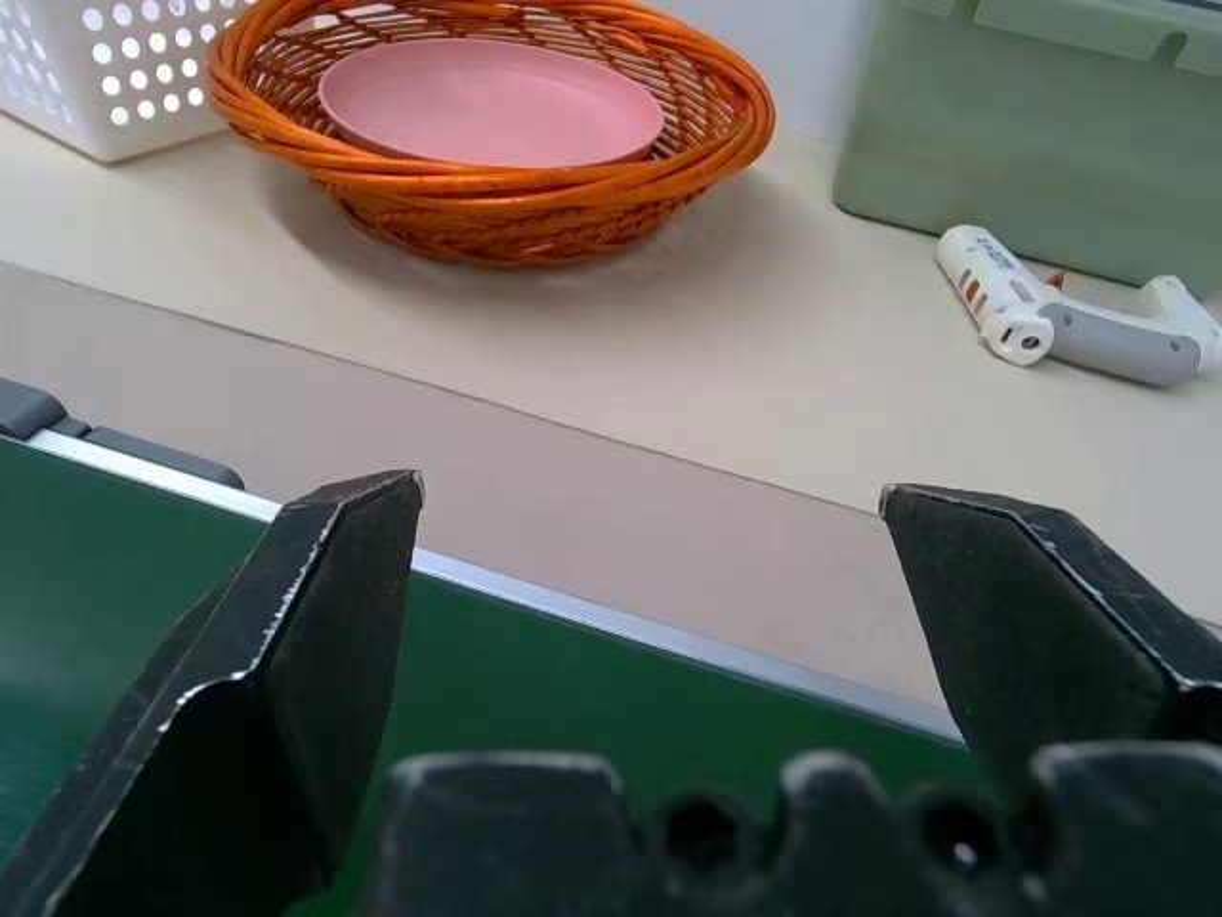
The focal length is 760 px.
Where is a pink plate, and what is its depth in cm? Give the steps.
Location: (451, 100)
Edge pixels: (319, 86), (663, 120)
Apparent size = √((663 − 319)² + (120 − 86)²) = 346 px
True size ≈ 17.3 cm
Distance from the camera = focal length × true size ÷ apparent size = 760 × 17.3 ÷ 346 = 38.0 cm
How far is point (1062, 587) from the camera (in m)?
0.07
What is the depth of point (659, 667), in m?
0.12
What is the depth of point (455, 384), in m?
0.27
